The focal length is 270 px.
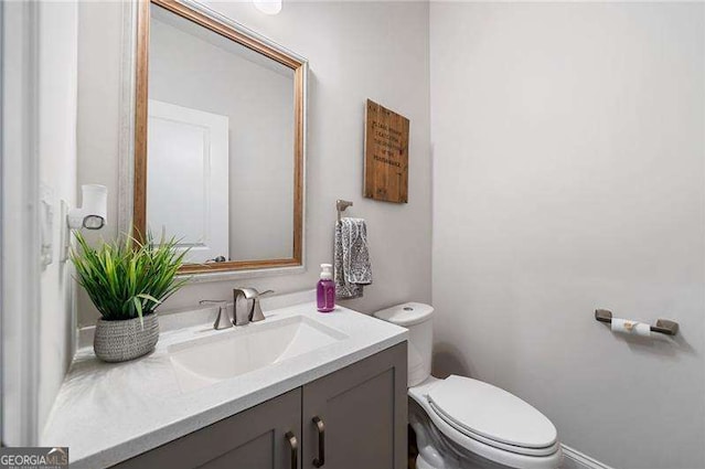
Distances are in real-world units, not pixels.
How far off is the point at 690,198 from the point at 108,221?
1.90 m

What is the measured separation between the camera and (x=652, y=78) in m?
1.06

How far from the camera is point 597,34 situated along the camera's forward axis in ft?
3.86

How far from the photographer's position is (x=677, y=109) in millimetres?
1012

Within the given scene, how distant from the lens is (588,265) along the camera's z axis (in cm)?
121

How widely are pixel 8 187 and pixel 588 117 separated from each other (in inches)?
67.7

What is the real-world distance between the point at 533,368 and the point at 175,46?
198 centimetres

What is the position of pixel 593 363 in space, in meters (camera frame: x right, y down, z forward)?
(1.05, 0.56, 1.20)

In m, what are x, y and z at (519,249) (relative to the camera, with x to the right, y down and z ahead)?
(0.85, 0.08, 1.41)

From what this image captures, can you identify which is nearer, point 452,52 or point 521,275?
point 521,275

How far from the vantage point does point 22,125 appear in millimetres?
289

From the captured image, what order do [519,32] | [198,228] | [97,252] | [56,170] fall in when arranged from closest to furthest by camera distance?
[56,170]
[97,252]
[198,228]
[519,32]

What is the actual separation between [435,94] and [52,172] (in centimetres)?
184

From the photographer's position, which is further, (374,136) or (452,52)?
(452,52)

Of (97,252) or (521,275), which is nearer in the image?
(97,252)

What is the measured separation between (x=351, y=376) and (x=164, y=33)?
1146 mm

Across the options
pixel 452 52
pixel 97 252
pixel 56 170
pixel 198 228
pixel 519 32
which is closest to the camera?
pixel 56 170

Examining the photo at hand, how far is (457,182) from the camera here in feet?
5.44

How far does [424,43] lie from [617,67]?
1032 mm

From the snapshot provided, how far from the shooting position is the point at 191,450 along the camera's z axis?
0.47 metres

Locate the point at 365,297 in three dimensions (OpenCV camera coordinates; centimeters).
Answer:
(7, 32, 139)

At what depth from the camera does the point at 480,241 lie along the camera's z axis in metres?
1.56

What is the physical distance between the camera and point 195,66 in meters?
0.91
